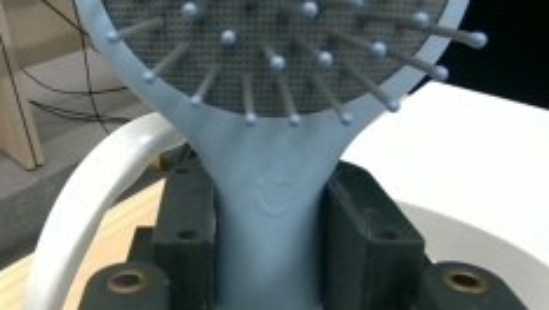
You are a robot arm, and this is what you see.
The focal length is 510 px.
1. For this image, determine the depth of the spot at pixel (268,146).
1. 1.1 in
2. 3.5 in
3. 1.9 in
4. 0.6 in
2
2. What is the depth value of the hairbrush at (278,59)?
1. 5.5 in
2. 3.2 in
2
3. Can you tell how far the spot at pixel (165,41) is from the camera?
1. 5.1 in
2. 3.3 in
2
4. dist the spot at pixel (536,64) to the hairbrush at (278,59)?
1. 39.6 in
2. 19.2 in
2
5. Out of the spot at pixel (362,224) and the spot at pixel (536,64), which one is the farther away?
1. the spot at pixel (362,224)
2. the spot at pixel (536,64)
2
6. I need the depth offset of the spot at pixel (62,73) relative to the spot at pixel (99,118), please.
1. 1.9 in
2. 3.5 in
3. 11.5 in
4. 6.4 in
3
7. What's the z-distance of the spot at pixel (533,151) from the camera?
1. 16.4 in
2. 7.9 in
1
